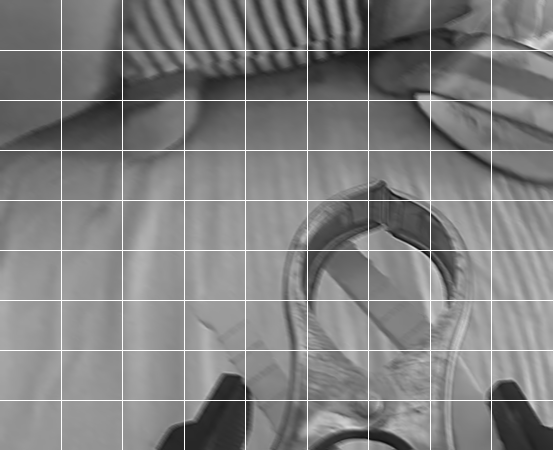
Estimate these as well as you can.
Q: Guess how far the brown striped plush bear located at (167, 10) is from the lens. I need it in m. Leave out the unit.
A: 0.219
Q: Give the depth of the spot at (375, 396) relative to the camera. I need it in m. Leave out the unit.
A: 0.083
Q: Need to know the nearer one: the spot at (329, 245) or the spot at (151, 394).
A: spot at (329, 245)
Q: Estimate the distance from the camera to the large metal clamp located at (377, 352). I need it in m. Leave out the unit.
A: 0.197
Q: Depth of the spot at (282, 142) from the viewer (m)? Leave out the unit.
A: 0.265
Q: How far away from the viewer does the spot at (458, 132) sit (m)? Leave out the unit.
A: 0.244
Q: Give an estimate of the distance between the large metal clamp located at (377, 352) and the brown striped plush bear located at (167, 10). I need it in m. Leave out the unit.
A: 0.213
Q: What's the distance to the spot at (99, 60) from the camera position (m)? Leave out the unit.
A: 0.227
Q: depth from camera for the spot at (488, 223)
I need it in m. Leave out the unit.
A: 0.224
